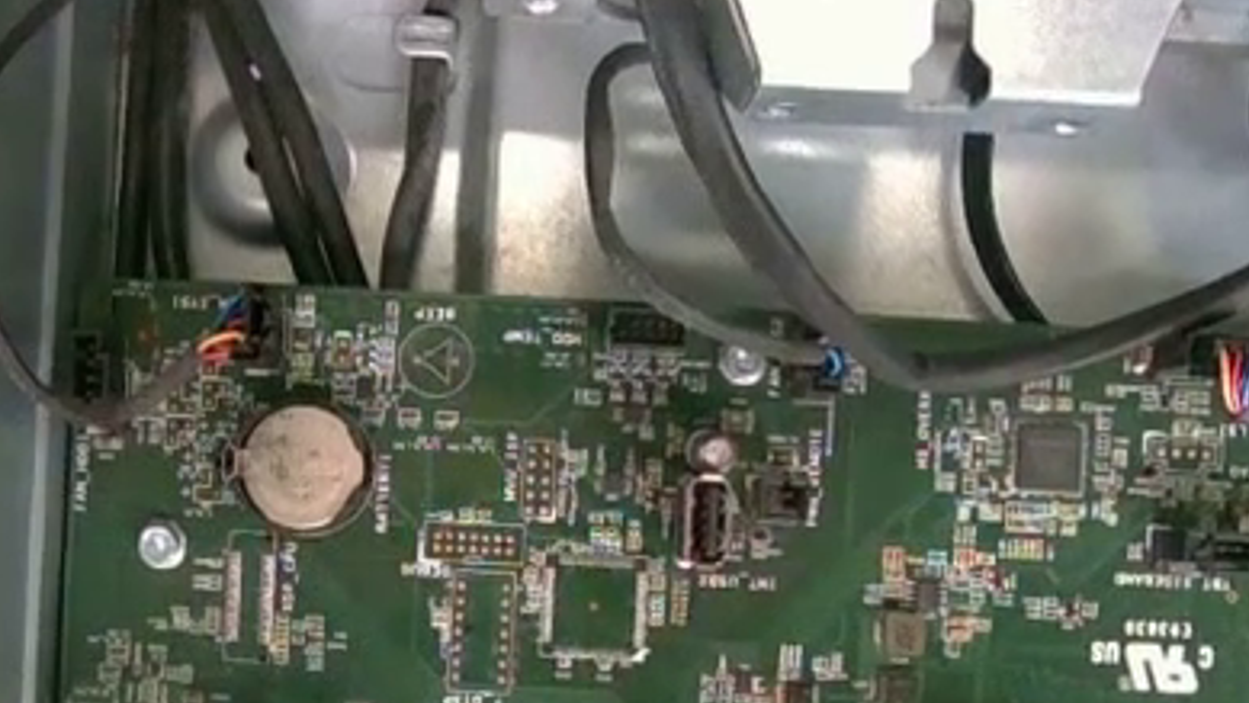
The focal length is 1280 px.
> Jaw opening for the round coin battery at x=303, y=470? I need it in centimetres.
2 centimetres, roughly.
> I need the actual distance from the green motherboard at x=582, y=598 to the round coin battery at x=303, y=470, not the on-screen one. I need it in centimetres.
About 5 centimetres apart.
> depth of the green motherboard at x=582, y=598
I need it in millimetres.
Roughly 211 millimetres.
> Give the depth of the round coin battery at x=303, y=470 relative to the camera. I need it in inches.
8 inches.
